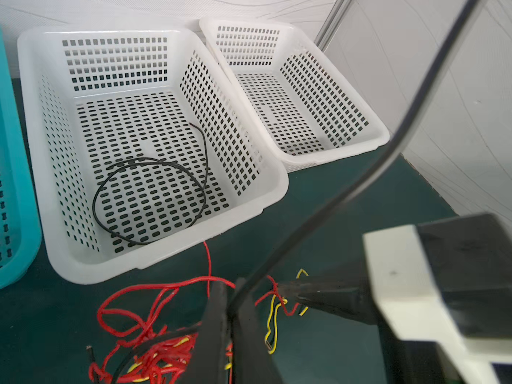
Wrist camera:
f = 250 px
(1) will need to grip the white basket near column 115, row 87, how wide is it
(Unit: m) A rough figure will do. Answer in a sentence.
Solution: Measured across, the white basket near column 115, row 87 comes to 0.26 m.
(2) How far does the white basket near column 115, row 87 lie from the point of view of this shot? (Unit: m) A rough figure will do. Answer in a sentence.
Solution: From the lens, the white basket near column 115, row 87 is about 0.44 m away.
